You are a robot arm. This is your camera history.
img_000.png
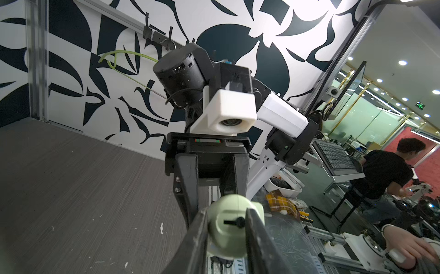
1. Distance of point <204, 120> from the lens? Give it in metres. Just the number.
0.144
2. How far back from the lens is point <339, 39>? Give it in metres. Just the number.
0.622
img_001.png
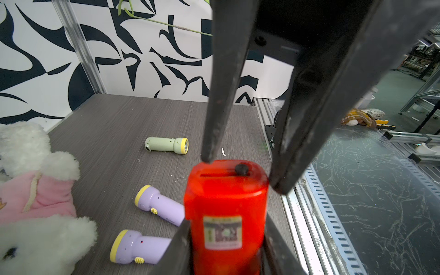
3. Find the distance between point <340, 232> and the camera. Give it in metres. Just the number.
0.353
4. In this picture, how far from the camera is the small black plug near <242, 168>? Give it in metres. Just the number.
0.073
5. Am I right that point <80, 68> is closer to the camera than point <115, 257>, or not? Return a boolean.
False
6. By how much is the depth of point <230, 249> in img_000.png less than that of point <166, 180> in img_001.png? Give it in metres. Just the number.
0.316
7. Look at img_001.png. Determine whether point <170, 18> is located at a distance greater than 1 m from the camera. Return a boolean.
False
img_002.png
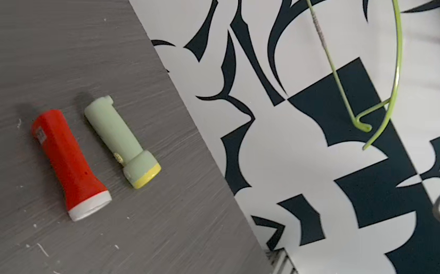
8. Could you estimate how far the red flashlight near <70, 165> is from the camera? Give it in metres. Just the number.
0.384
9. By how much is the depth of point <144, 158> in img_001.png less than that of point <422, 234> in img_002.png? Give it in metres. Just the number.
0.193
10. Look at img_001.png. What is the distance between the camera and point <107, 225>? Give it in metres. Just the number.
0.320
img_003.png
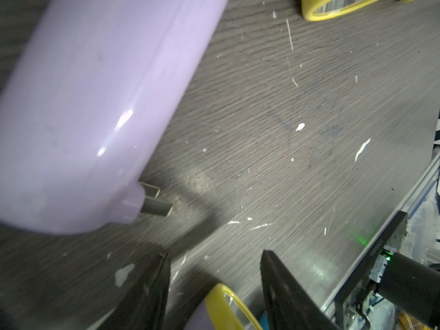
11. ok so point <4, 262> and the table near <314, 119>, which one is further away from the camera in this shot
table near <314, 119>
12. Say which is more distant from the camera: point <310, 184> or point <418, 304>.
point <418, 304>
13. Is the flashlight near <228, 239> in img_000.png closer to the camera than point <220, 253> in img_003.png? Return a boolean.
True
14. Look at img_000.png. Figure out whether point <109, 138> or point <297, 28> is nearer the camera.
point <297, 28>
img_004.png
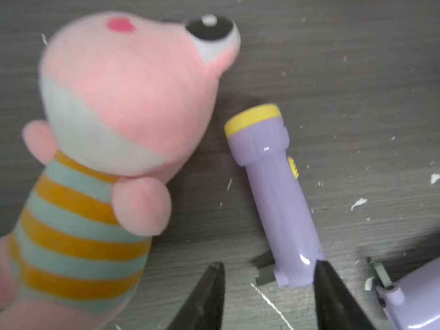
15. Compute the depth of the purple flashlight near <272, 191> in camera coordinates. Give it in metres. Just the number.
0.156
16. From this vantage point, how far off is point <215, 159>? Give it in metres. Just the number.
0.198
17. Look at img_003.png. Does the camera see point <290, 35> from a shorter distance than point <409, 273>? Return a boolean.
True
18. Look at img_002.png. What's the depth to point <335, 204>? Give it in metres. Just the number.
0.697
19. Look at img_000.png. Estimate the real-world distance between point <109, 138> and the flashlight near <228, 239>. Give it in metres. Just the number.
0.827
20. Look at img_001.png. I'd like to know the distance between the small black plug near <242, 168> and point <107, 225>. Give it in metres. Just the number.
0.390
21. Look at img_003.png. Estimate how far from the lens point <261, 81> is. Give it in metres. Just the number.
0.105
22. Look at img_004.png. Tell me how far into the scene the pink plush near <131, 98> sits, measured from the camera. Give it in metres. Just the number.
0.121
